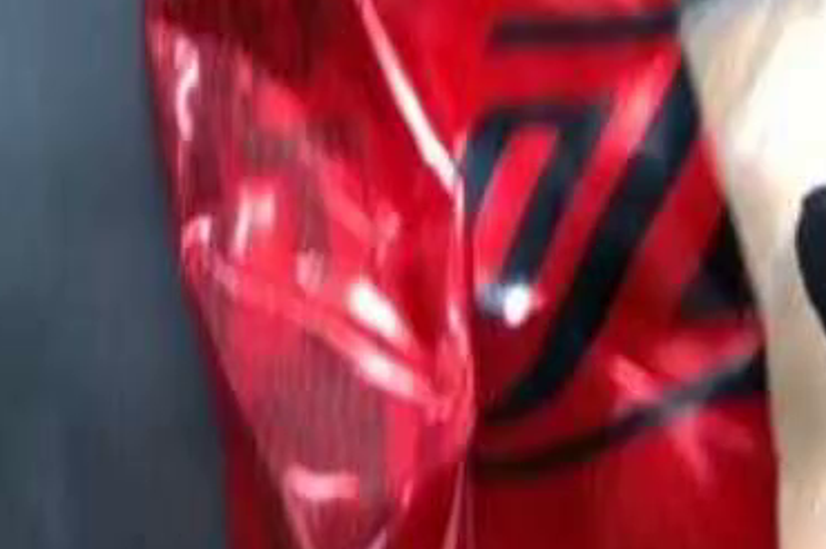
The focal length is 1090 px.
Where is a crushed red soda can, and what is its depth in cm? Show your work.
Location: (456, 244)
Edge pixels: (201, 332), (743, 274)
Apparent size = sqrt((743 - 201)^2 + (332 - 274)^2) = 545 px
Real size ≈ 5.8 cm
Depth = focal length * real size / apparent size = 1090 * 5.8 / 545 = 11.6 cm
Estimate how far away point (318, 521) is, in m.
0.105
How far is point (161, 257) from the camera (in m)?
0.146
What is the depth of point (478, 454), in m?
0.112
